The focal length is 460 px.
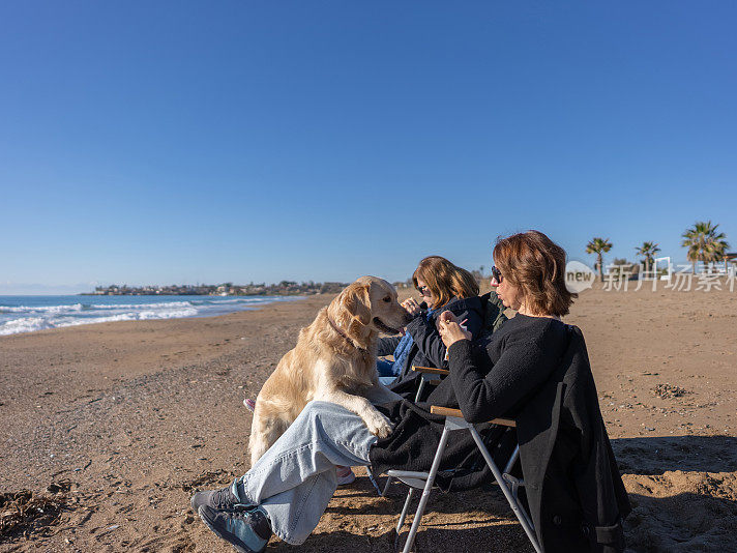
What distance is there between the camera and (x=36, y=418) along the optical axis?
5.76 meters

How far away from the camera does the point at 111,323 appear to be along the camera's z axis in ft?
64.4

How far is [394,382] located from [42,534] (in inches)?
99.9

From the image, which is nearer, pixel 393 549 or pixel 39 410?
pixel 393 549

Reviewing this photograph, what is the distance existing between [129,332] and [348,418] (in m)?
15.3

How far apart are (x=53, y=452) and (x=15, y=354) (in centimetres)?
793

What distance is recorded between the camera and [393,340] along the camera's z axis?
4.53 meters

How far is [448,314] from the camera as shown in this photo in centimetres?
241

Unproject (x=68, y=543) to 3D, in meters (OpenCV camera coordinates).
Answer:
(-1.86, 1.66, 2.92)

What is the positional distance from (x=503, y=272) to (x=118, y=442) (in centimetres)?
448

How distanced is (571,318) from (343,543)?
46.7ft

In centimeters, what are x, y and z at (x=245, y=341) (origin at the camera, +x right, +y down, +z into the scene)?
(-342, 182, 1296)

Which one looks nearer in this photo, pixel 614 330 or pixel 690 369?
pixel 690 369

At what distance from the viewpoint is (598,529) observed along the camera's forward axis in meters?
1.87

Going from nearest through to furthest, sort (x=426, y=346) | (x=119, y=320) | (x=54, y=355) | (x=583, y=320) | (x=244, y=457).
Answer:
(x=426, y=346), (x=244, y=457), (x=54, y=355), (x=583, y=320), (x=119, y=320)

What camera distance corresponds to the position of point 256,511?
2.46m

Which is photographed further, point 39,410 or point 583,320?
point 583,320

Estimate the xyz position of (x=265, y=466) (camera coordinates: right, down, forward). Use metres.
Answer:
(-0.54, 1.00, 2.43)

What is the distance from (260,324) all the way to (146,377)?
10.3 meters

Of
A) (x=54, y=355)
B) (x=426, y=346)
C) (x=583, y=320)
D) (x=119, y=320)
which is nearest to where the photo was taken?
(x=426, y=346)

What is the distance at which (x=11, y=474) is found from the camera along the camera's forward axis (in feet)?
13.1

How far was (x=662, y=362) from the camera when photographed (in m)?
7.56

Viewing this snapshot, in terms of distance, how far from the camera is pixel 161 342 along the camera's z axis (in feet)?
42.6
